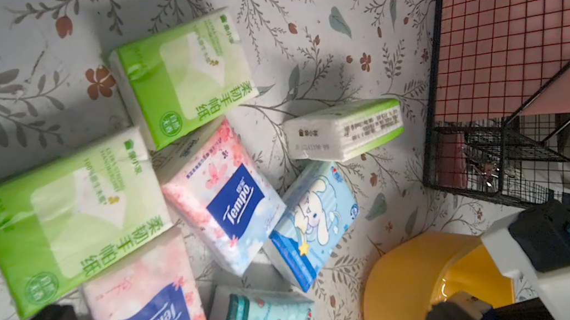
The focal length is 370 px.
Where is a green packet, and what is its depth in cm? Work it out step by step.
Position in the image: (72, 215)
Endpoints: (51, 162), (101, 272)
Size in the image = √((101 − 51)² + (272 − 162)²) = 121 px
Actual size ≈ 5.1 cm
Depth = focal length × actual size / size in the image = 370 × 5.1 / 121 = 15.6 cm
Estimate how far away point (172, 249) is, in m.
0.189
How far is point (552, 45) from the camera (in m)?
0.324
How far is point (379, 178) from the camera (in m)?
0.345
